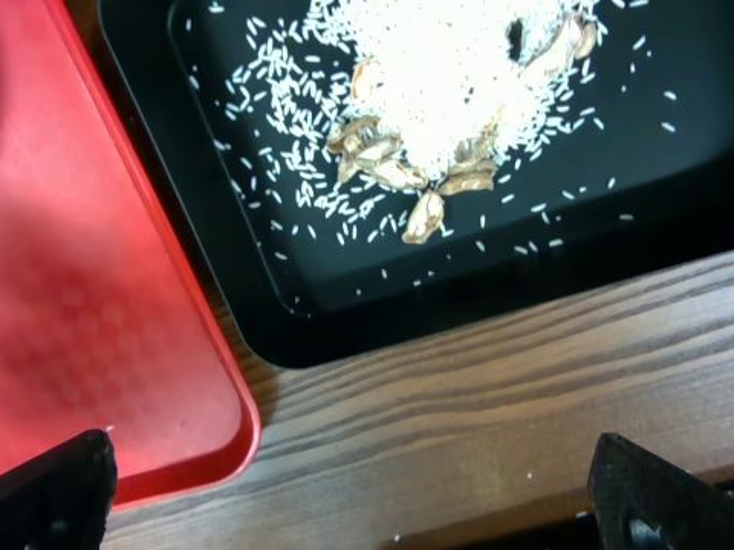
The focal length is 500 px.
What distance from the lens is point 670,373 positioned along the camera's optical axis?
26.6 centimetres

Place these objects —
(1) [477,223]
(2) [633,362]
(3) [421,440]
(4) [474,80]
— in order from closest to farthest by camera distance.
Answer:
1. (4) [474,80]
2. (1) [477,223]
3. (2) [633,362]
4. (3) [421,440]

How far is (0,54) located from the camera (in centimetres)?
22.8

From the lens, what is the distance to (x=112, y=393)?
287 millimetres

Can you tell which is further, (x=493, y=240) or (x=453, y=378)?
(x=453, y=378)

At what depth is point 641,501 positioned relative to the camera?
0.080 metres

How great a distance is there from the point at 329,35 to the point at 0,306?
23.4 centimetres

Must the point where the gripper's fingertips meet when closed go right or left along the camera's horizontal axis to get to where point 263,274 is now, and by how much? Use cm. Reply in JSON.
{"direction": "left", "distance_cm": 5.0}

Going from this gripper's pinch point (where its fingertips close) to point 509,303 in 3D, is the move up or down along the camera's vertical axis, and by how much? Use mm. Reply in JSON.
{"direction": "up", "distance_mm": 22}

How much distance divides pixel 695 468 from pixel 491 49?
0.839ft

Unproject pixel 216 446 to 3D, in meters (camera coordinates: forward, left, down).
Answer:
(0.295, 0.091, 0.103)

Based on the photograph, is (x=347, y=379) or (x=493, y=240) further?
(x=347, y=379)

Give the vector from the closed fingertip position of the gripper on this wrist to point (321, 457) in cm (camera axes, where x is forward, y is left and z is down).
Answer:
(20.1, 2.4, 7.5)

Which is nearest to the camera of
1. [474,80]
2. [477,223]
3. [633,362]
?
[474,80]

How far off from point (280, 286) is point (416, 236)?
0.076 meters

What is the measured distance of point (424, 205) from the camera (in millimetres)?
237

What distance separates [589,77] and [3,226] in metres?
0.300

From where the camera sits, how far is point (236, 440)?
290mm

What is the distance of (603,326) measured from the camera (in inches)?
10.21

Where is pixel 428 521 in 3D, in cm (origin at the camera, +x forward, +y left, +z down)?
(30.8, -3.8, 15.3)

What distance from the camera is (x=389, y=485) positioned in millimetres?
300

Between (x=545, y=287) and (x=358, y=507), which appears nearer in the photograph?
(x=545, y=287)

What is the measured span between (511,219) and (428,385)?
0.101 m

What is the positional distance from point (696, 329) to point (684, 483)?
22.2 centimetres

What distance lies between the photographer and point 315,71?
0.733ft

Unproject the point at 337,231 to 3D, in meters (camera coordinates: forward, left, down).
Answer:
(0.248, 0.015, -0.022)

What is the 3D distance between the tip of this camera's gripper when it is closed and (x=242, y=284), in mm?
158
